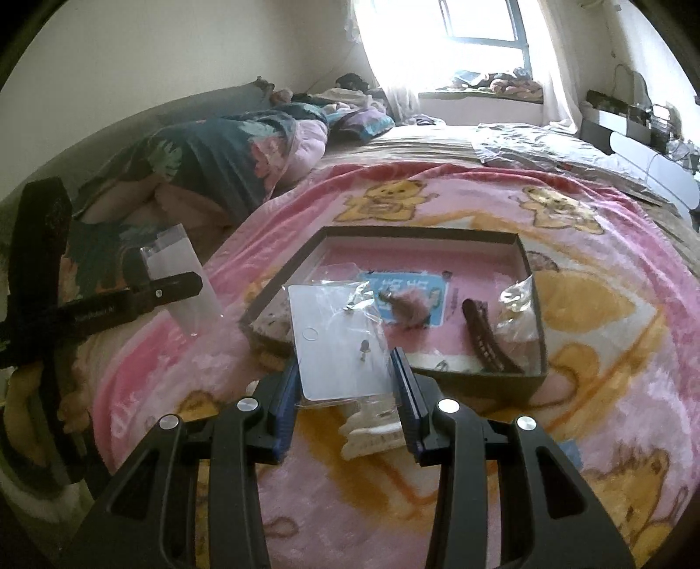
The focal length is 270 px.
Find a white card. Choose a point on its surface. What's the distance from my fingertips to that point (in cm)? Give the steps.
Where the fingertips would meet: at (349, 361), depth: about 12.9 cm
White card: at (329, 335), depth: about 11.5 cm
Forward = object depth - fingertip depth = 11.5 - 12.9 = -1.4 cm
Right of the fingertips: about -0.9 cm
Down from the fingertips: about -1.6 cm
Total distance = sqrt(forward^2 + right^2 + down^2) = sqrt((-1.4)^2 + (-0.9)^2 + (-1.6)^2) = 2.3 cm
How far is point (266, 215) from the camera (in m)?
0.57
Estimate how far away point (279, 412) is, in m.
0.07
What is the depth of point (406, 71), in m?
1.93
